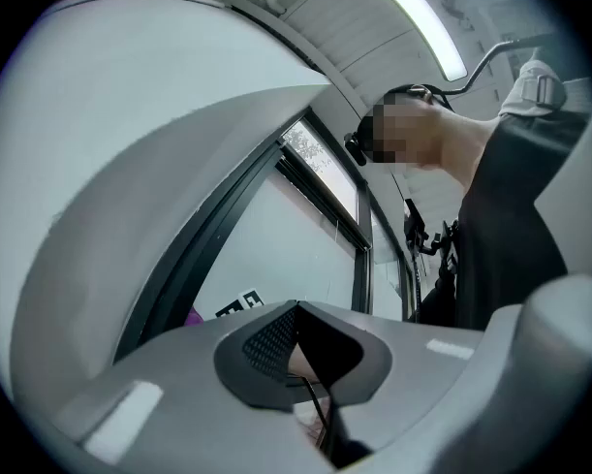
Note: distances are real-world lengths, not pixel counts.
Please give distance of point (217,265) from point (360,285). 83.0 cm
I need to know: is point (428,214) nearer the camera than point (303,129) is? no
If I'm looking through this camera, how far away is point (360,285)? 86.5 cm
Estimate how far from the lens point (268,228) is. 54.1 cm
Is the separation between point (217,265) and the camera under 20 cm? no
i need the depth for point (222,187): 35.2 cm
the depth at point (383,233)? 209.5 cm
